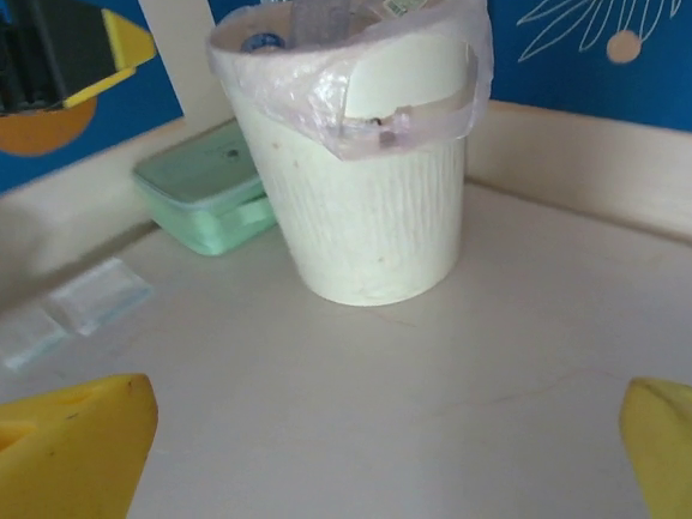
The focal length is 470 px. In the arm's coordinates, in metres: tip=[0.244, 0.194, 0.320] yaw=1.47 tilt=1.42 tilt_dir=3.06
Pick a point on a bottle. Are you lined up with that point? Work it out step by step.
Bottle: at (320, 12)
Where the gripper would land, going straight down: below the picture
Gap right in the picture ≈ -0.062 m
Gap up in the picture ≈ 0.405 m
Picture right, in the arm's axes = (cos(yaw), sin(yaw)) = (cos(1.47), sin(1.47)) = (0.101, 0.995)
Picture up, in the arm's axes = (-sin(yaw), cos(yaw)) = (-0.995, 0.101)
Move = gap right × picture right + gap up × picture up = -0.062 × (0.101, 0.995) + 0.405 × (-0.995, 0.101) = (-0.409, -0.021) m
Goal = tip + move = (0.244, 0.194) + (-0.409, -0.021) = (-0.165, 0.173) m
Distance to move = √((-0.409)² + (-0.021)²) = 0.410 m
Lined up (within 0.02 m)? 0.410 ≥ 0.02, so no
